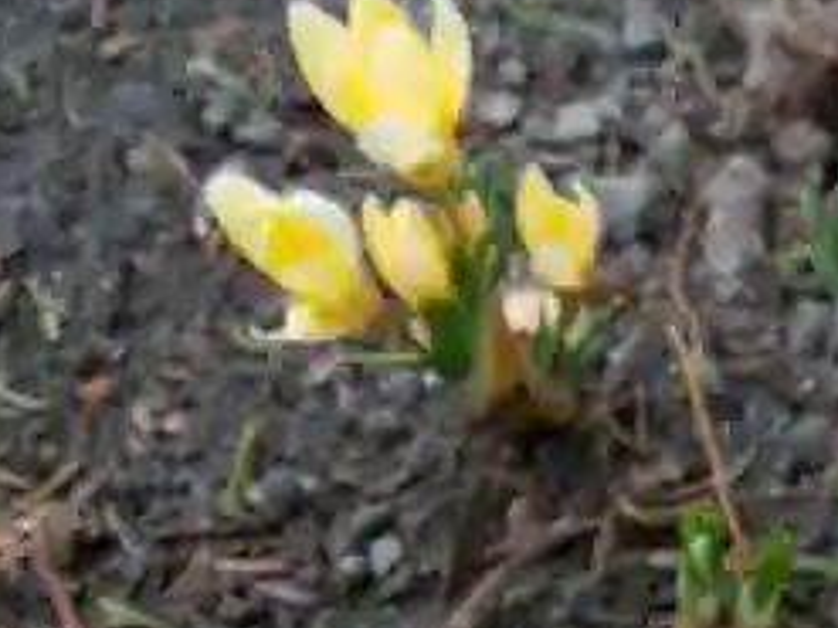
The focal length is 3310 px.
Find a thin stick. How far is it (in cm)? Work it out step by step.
Pixel: (707, 426)
Edges: (673, 297), (741, 561)
Span in the image = √((741 − 673)² + (561 − 297)²) = 273 px
True span ≈ 5.3 cm
Distance from the camera = focal length × true span ÷ span in the image = 3310 × 5.3 ÷ 273 = 64.3 cm
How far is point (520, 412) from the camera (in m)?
0.63
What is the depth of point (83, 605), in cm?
62.1
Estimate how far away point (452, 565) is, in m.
0.62
